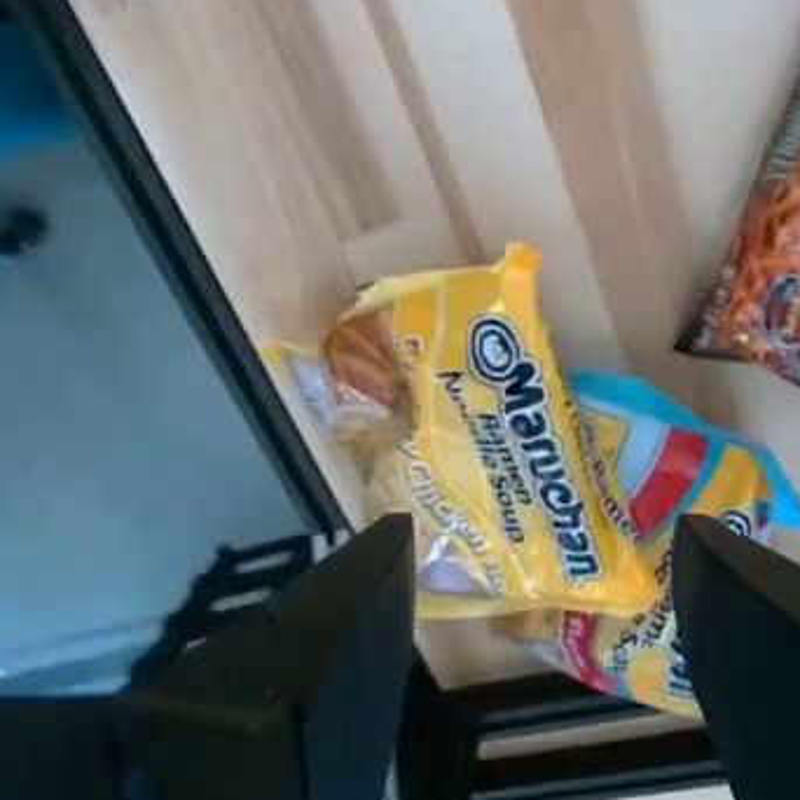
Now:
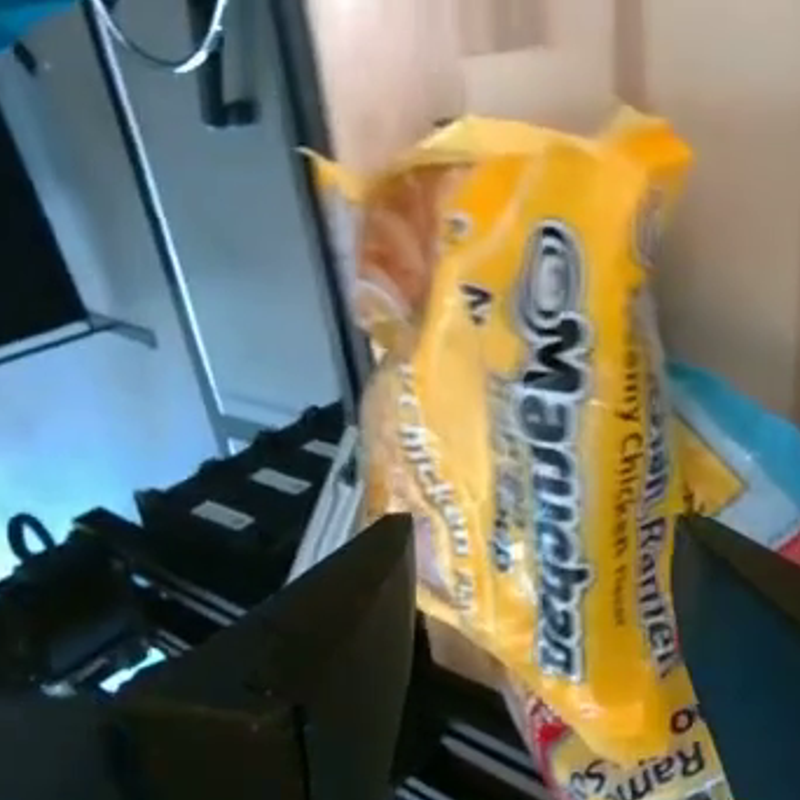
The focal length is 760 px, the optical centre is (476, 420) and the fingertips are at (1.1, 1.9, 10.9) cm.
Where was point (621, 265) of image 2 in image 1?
[539, 323]
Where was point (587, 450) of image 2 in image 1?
[559, 430]
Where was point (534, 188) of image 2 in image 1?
[448, 304]
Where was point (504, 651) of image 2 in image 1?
[540, 595]
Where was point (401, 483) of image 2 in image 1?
[423, 524]
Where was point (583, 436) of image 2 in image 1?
[554, 423]
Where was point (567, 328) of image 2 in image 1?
[519, 370]
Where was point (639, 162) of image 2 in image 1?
[524, 268]
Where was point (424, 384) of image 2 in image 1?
[428, 447]
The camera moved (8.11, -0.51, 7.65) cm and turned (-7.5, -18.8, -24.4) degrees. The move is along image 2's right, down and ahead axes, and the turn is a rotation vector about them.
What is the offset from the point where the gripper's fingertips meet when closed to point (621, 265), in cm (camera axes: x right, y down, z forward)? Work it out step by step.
In image 1: (539, 323)
Lens distortion: small
With the camera's turn undone = (539, 323) rotated by (7.5, 18.8, 24.4) degrees = (867, 304)
Shift in x = 867 - 621 = 246 px
Pixels from centre = 867 - 476 = 391 px
Depth = (focal length * move right - pixels from centre * move ahead) / shift = (760 * 8.11 - 391 * 7.65) / 246 = (6163.6 - 2991.15) / 246 = 3172.45 / 246 = 12.9 cm
Right of the camera = (x - centre x) * depth / focal length = (621 - 476) * 12.9 / 760 = 2.5 cm
Down from the camera = (y - centre y) * depth / focal length = (265 - 420) * 12.9 / 760 = -2.6 cm
Offset = (right, down, depth) - fingertips = (2.5, -2.6, 12.9) - (1.1, 1.9, 10.9) = (1.4, -4.5, 2.0) cm
Between the fingers? no
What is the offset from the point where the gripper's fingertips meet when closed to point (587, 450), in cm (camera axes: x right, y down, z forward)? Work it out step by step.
In image 1: (559, 430)
Lens distortion: small
With the camera's turn undone = (559, 430) rotated by (7.5, 18.8, 24.4) degrees = (833, 422)
Shift in x = 833 - 587 = 246 px
Pixels from centre = 833 - 476 = 357 px
Depth = (focal length * move right - pixels from centre * move ahead) / shift = (760 * 8.11 - 357 * 7.65) / 246 = (6163.6 - 2731.05) / 246 = 3432.55 / 246 = 14.0 cm
Right of the camera = (x - centre x) * depth / focal length = (587 - 476) * 14.0 / 760 = 2.0 cm
Down from the camera = (y - centre y) * depth / focal length = (450 - 420) * 14.0 / 760 = 0.6 cm
Offset = (right, down, depth) - fingertips = (2.0, 0.6, 14.0) - (1.1, 1.9, 10.9) = (0.9, -1.3, 3.1) cm
Between the fingers? no
